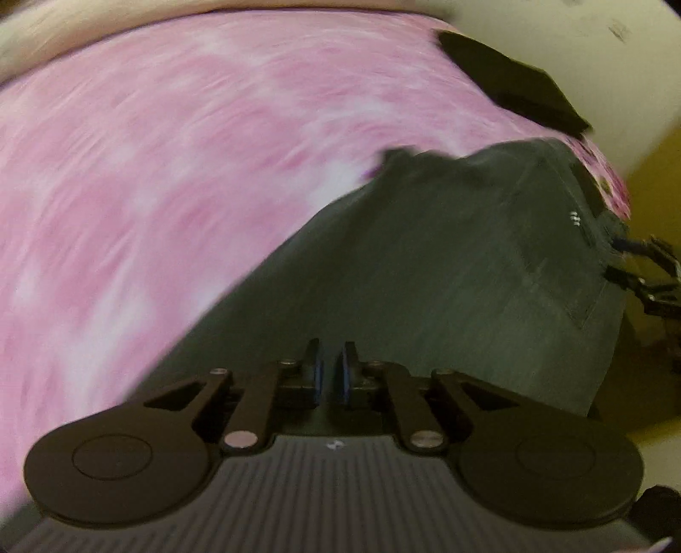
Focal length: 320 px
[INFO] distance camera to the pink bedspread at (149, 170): 194 millimeters.
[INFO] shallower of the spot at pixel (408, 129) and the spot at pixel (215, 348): The spot at pixel (215, 348).
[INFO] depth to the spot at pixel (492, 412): 66 millimeters.
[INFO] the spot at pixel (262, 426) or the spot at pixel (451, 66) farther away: The spot at pixel (451, 66).
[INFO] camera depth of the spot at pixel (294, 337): 144 millimeters.
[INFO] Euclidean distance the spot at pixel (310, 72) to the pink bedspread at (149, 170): 240 millimeters.
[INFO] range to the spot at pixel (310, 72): 327 millimeters.
